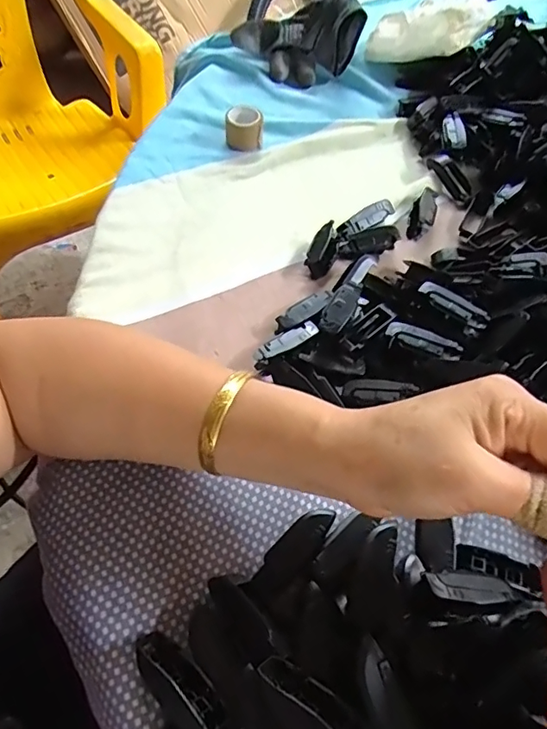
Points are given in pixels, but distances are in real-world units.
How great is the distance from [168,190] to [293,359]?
8.25 inches

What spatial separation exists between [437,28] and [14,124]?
106.2cm

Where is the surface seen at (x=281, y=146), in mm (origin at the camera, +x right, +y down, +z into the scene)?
(8, -204, 486)

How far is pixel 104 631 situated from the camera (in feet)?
0.870

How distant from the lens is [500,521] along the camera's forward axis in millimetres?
306

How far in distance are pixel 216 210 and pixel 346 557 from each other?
11.62 inches

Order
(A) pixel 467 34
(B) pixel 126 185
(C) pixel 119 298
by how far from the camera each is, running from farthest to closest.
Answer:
(A) pixel 467 34, (B) pixel 126 185, (C) pixel 119 298

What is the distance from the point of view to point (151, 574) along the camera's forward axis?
0.918 ft

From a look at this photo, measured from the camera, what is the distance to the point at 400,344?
33.8 centimetres

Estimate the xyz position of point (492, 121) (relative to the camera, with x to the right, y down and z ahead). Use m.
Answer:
(0.199, -0.221, 0.475)

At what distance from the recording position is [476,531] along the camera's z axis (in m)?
0.303

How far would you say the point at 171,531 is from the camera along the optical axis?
0.956 ft

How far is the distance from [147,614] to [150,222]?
291mm

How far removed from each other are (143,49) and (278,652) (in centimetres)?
107.3

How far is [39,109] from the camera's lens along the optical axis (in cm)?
127.6

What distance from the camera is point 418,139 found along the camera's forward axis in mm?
500

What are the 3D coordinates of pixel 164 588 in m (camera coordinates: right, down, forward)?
(-0.058, 0.119, 0.276)

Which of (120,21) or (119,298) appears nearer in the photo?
(119,298)

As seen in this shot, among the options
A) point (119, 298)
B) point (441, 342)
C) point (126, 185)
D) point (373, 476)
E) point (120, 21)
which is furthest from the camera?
point (120, 21)

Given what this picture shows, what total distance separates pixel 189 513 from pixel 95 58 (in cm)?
238.6

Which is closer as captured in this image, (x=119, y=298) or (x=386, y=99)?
(x=119, y=298)

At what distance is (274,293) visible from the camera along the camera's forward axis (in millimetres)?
388

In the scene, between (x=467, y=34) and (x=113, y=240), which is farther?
(x=467, y=34)
